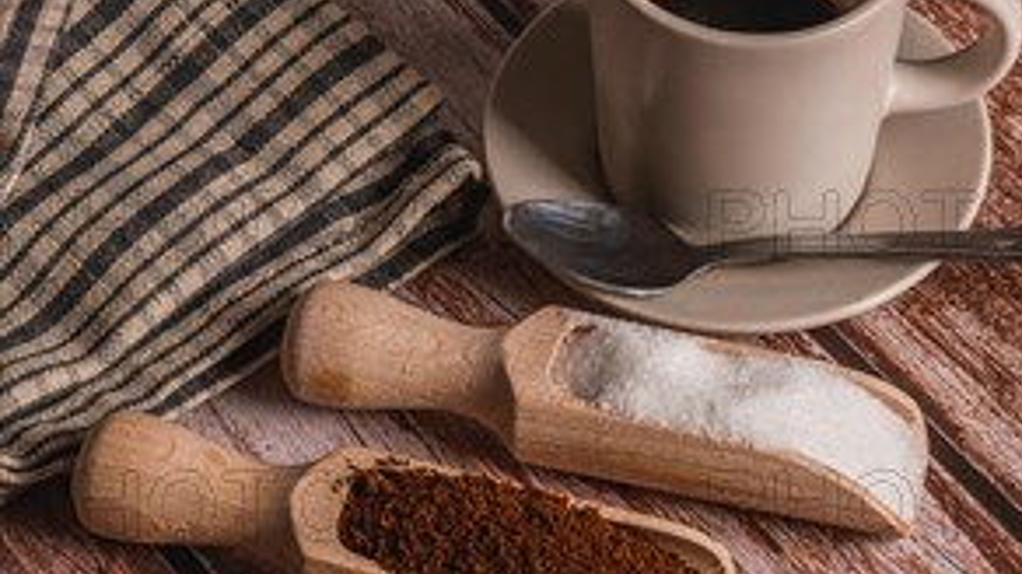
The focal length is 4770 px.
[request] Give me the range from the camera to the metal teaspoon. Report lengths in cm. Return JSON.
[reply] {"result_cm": 104.2}
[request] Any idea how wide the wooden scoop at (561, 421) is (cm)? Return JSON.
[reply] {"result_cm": 3.3}
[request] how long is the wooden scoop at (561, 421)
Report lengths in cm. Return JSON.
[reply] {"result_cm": 13.7}
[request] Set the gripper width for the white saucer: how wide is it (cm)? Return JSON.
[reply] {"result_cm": 10.9}
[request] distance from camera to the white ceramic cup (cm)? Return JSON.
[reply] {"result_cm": 100.7}
